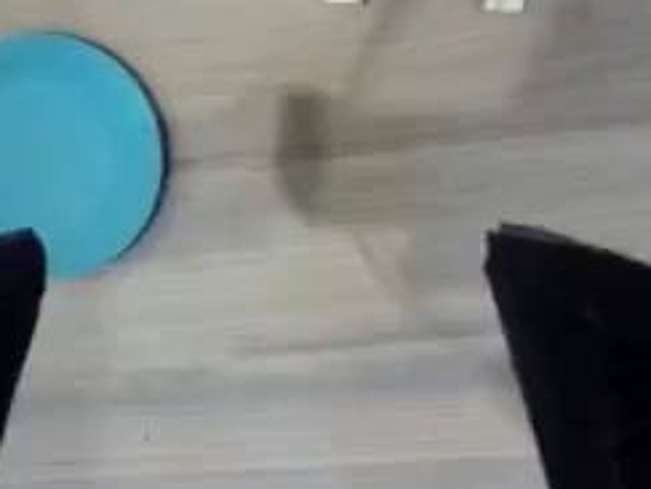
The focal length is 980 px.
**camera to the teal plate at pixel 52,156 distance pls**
about 0.449 m

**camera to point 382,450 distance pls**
about 0.466 m

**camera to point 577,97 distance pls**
about 0.426 m

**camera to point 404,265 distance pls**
about 0.448 m

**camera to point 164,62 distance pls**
about 0.441 m

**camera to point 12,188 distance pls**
about 0.454 m

